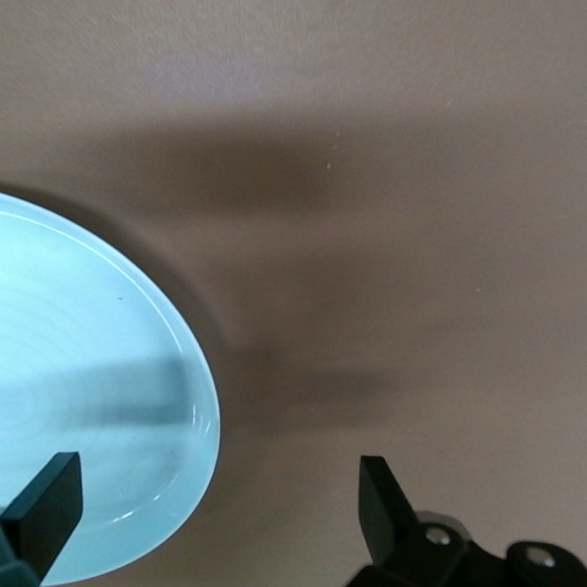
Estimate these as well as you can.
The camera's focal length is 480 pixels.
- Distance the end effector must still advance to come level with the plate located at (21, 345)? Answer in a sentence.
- In the gripper's forward direction, the gap from the tips to the plate located at (21, 345) measures 25mm.
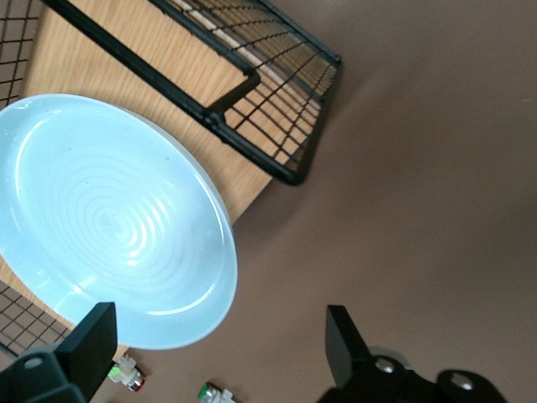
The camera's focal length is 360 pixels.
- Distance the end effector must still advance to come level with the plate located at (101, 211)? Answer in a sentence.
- In the gripper's forward direction, the gap from the tips to the plate located at (101, 211) measures 73mm.
